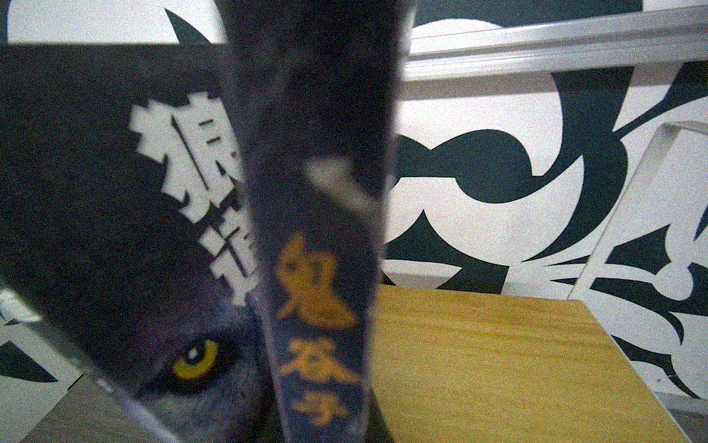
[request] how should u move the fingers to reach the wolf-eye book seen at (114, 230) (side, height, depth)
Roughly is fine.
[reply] left by 0.07 m, up by 0.05 m, forward by 0.01 m
